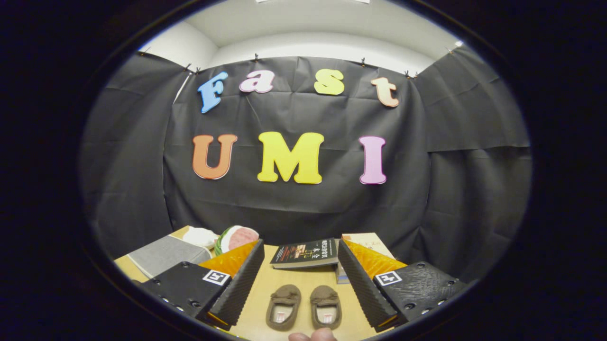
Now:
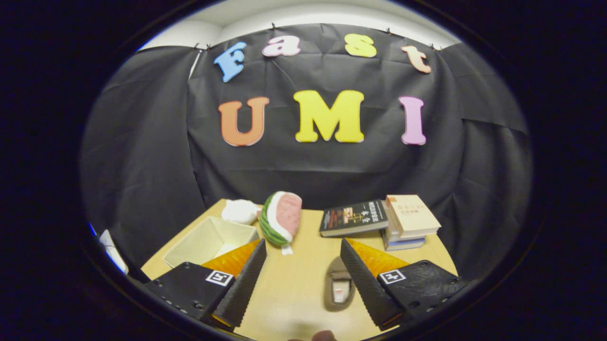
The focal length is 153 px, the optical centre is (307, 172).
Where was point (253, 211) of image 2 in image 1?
[211, 239]
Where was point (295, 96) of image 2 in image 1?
[260, 137]
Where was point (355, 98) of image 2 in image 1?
[316, 140]
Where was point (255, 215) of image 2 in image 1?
[213, 242]
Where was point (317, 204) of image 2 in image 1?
[274, 240]
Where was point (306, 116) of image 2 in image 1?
[268, 157]
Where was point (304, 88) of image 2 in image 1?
[269, 129]
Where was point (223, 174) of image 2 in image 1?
[191, 203]
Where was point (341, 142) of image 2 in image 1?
[300, 183]
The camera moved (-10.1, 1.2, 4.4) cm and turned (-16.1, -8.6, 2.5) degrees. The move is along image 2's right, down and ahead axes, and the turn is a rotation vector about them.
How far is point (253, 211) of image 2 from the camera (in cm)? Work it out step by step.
Match in image 1: (211, 239)
Lens distortion: too large to triangulate
Depth by eye ≈ 62.5 cm
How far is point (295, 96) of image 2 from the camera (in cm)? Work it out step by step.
Match in image 1: (260, 137)
Lens distortion: too large to triangulate
Depth by eye ≈ 71.6 cm
